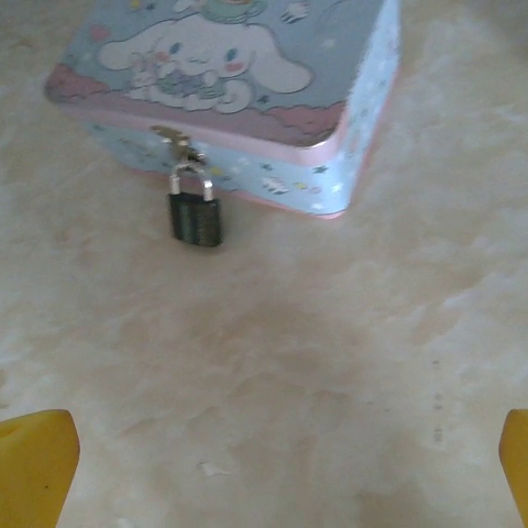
**which way does the pastel tin seen at (232, 77) move in the image to get to the padlock seen at (195, 218), up or down?**
down

**Relative to the pastel tin seen at (232, 77), is the gripper on the right or the left in this photo?**
right

**Determine whether the padlock seen at (195, 218) lies to the right or left of the gripper in image coordinates.**
left

**Suppose the gripper extends 9.6 in forward. Do the fingertips end up short of the point level with the padlock seen at (195, 218)? Write 1 for yes and 0 for no.**
0

